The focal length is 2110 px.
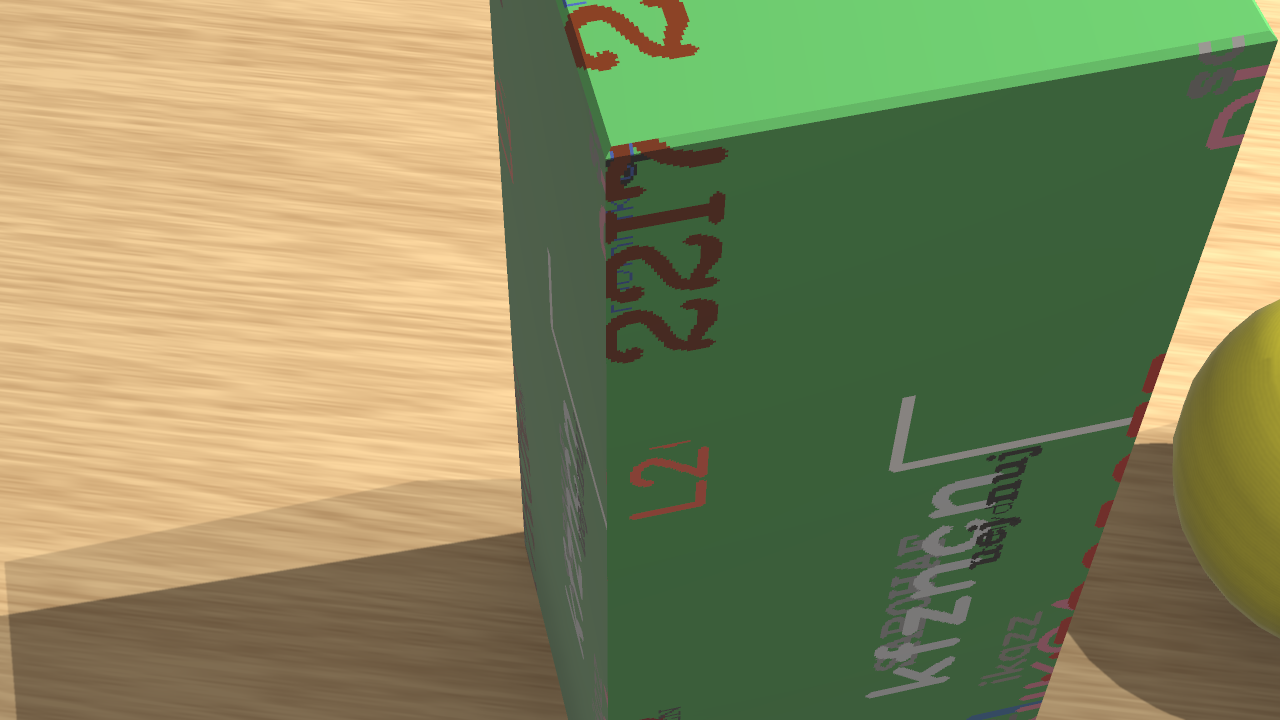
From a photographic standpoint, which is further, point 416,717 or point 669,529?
point 416,717

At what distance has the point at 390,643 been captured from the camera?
1.256 feet

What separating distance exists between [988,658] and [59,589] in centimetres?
17.3

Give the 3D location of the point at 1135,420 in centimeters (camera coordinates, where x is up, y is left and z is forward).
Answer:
(-0.8, -6.4, 27.4)

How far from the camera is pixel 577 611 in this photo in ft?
1.051

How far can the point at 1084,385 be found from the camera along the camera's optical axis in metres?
0.264

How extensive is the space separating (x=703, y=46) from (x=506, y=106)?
0.074 m

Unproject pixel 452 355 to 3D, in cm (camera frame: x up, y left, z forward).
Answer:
(0.1, 3.7, 42.1)

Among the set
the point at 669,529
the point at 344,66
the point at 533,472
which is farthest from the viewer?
the point at 344,66

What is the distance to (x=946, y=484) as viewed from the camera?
27.5 cm

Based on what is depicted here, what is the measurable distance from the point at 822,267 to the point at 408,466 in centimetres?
18.8

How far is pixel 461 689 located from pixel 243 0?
183 mm

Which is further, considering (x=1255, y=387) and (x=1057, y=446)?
(x=1255, y=387)

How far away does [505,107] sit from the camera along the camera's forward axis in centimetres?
28.7

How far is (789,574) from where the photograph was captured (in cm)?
28.5

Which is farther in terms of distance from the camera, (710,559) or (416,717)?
(416,717)

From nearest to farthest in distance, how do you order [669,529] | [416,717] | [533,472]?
1. [669,529]
2. [533,472]
3. [416,717]

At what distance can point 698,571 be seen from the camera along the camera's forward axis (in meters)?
0.278

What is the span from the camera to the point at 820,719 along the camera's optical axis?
0.324 metres

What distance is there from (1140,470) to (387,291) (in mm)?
154

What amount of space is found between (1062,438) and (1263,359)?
9.4cm

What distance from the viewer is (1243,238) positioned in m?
0.441

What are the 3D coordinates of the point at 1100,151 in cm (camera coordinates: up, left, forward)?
(2.2, -4.9, 22.6)
